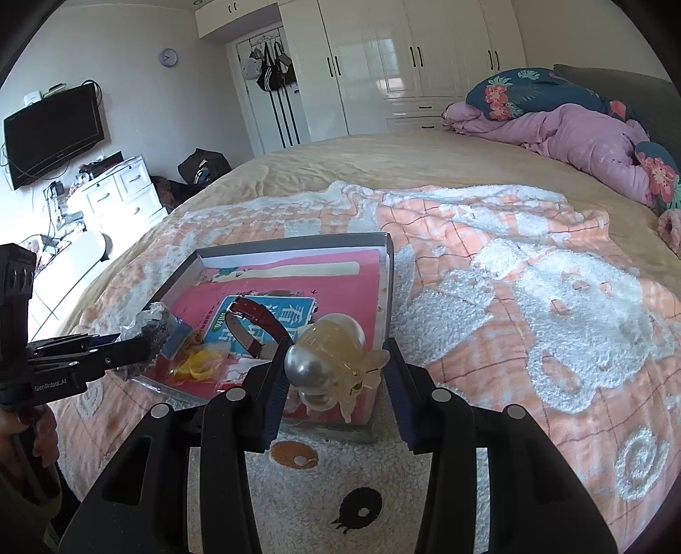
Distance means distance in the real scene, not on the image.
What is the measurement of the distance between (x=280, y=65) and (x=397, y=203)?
323.2 cm

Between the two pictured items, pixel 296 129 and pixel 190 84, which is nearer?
pixel 190 84

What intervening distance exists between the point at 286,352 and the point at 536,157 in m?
1.092

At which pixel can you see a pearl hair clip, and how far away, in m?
(332, 354), 0.097 m

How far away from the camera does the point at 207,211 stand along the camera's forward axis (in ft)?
2.207

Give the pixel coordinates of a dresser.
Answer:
(119, 192)

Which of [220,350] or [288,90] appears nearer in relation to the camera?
[220,350]

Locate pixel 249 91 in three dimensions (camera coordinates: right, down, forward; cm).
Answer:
(-114.9, -242.9, 258.3)

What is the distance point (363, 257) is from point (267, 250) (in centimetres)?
13.4

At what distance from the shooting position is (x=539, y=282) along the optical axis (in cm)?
23.1

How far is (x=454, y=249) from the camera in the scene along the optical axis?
30.6 cm

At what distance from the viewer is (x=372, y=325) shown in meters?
0.245

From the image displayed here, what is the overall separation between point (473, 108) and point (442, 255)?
1189 mm

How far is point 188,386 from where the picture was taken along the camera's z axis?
0.206m

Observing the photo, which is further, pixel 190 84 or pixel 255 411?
pixel 190 84

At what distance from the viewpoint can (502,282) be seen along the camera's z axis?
250 millimetres

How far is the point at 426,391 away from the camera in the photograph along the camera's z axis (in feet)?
0.261

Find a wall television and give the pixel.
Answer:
(51, 132)

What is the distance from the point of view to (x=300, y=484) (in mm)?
136

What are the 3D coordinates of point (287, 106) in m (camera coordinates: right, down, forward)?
(-0.642, -2.174, 2.712)
